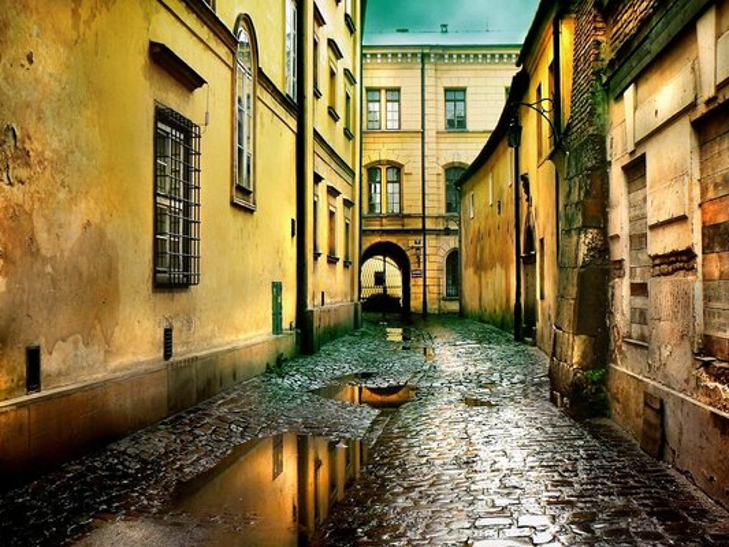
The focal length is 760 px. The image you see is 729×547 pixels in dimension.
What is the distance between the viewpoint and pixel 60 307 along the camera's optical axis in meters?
6.00

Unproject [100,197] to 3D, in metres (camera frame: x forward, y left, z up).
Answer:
(6.73, 2.36, 0.68)

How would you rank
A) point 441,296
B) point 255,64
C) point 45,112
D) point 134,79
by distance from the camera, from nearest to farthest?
point 45,112 → point 134,79 → point 255,64 → point 441,296

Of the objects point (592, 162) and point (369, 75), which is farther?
point (369, 75)

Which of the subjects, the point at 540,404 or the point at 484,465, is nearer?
the point at 484,465

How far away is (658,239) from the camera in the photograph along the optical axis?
658 cm

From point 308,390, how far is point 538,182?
826 cm

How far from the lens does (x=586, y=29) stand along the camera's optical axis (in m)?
8.96

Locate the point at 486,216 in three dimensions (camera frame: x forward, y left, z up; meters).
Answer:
(26.32, -4.23, 1.97)

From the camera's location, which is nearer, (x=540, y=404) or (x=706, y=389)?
(x=706, y=389)

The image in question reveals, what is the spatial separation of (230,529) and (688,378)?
3582mm

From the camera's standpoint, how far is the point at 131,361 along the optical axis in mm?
7322

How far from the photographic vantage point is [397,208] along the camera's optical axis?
38143 millimetres

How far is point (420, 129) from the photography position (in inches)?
1489

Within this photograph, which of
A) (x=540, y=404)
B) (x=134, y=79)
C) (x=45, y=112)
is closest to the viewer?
(x=45, y=112)

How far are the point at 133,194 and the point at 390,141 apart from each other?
3123cm

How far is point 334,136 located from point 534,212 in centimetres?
613

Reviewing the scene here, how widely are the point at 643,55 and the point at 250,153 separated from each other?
6536mm

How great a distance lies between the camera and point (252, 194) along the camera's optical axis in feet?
38.6

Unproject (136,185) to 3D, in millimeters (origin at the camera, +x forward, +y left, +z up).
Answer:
(7513, 2276, 879)

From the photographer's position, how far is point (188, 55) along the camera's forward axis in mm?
8987

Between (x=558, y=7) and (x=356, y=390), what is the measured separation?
24.7 ft

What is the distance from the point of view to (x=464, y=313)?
3311 centimetres
